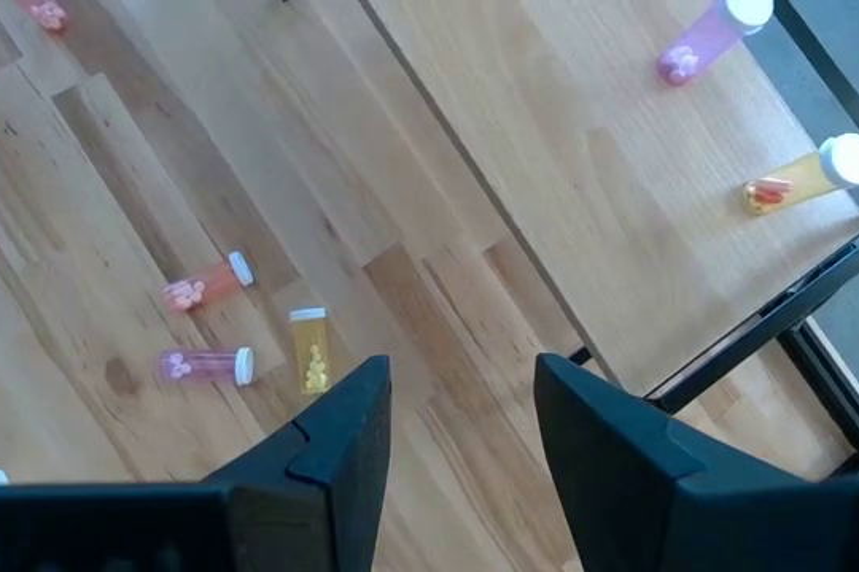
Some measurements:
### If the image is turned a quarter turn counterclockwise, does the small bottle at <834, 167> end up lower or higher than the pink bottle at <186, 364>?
higher

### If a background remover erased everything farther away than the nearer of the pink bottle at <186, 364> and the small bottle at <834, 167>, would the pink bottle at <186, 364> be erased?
yes

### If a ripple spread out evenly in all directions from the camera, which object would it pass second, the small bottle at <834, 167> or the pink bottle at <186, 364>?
the pink bottle

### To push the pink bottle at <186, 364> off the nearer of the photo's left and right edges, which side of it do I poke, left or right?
right

